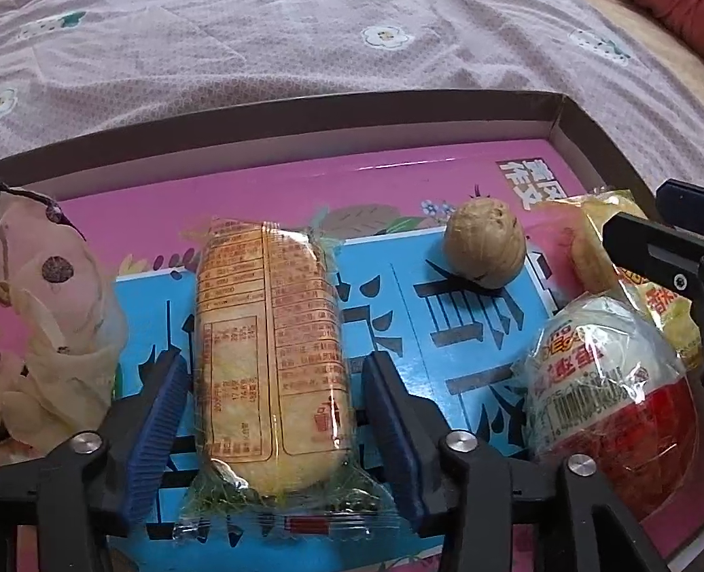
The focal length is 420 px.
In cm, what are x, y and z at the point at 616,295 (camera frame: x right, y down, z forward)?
(10.1, 0.5, 13.6)

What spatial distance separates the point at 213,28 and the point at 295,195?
0.558ft

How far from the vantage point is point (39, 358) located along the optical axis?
0.273 ft

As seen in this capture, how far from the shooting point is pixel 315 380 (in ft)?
0.34

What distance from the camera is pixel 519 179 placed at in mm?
190

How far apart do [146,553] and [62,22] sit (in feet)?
1.36

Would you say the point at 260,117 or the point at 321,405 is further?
the point at 260,117

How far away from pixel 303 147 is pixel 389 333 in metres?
0.09

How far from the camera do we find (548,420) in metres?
0.10

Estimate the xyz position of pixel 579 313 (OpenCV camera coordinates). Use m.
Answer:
(0.070, 0.009, 0.115)

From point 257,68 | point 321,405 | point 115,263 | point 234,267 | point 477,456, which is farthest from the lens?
point 257,68

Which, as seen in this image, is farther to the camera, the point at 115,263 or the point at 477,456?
the point at 115,263

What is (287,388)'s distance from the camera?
0.336 feet

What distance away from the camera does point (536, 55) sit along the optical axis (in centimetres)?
25.7

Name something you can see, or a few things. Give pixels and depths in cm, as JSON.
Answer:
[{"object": "wrapped red-and-white egg-shaped sweet", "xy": [611, 398], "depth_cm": 8.9}, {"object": "bedspread", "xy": [285, 24], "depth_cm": 24.6}, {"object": "orange cracker packet", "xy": [268, 358], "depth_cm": 10.7}, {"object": "walnut", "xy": [484, 244], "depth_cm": 13.9}]

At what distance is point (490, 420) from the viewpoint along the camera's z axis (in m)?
0.13

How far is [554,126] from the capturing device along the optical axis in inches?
7.97

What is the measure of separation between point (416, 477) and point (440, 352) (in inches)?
2.77
